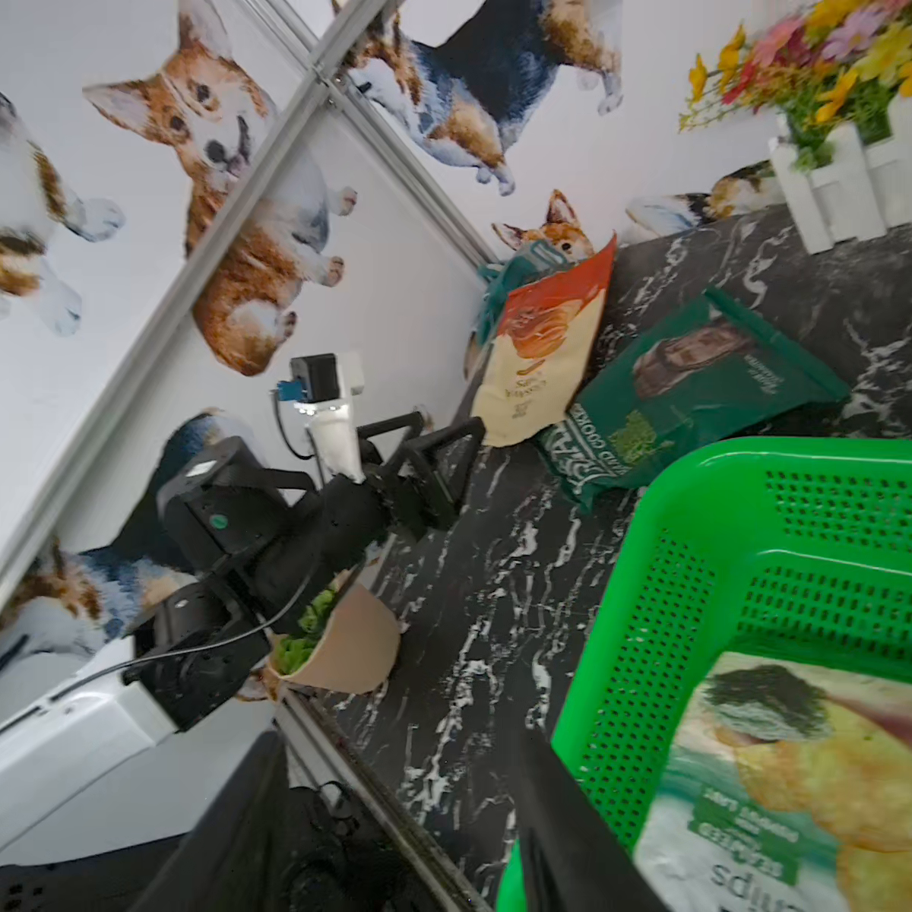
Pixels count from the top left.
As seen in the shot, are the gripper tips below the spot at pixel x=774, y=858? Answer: no
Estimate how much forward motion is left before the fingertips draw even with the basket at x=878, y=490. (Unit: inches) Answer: 8 inches
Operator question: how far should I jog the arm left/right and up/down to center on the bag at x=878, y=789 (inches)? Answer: right: 10 inches; down: 7 inches
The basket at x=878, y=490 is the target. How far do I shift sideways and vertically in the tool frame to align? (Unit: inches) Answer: right: 11 inches; down: 3 inches
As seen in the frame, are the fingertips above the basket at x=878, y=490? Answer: no
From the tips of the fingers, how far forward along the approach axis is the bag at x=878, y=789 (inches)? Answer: 4 inches
